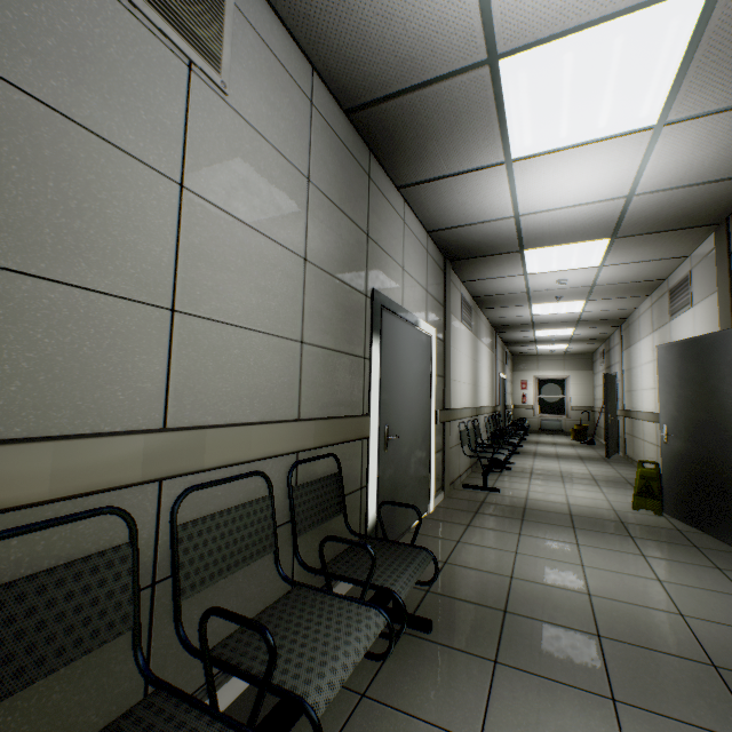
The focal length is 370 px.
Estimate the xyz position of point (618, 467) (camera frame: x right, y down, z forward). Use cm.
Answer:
(528, 212, 766)

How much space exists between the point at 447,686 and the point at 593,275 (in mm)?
5822

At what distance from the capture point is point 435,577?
2033mm

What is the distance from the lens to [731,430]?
3406 mm

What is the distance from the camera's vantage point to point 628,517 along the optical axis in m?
4.27

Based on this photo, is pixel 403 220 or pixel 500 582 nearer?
pixel 500 582

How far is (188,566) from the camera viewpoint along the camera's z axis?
1.32 m

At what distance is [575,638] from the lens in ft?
6.73

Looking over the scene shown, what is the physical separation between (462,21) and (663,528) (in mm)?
4870

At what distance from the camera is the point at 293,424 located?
1.93 m

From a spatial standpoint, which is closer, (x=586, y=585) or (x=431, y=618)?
(x=431, y=618)

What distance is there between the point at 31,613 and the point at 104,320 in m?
0.80

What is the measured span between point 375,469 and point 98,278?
228 centimetres

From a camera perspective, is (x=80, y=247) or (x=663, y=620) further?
(x=663, y=620)

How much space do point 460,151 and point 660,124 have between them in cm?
138

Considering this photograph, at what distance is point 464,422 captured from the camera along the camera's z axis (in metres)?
6.11

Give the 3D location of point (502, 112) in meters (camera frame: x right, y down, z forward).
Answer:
(0.95, -1.75, 2.53)

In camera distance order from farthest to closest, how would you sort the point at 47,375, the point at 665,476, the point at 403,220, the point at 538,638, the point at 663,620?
the point at 665,476
the point at 403,220
the point at 663,620
the point at 538,638
the point at 47,375

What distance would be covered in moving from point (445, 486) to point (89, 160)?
4.80 metres

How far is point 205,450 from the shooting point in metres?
1.43

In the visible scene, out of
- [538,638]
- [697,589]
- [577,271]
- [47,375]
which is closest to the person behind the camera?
[47,375]

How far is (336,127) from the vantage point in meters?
2.49

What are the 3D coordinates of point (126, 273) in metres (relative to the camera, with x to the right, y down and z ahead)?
(-0.80, -0.31, 1.22)
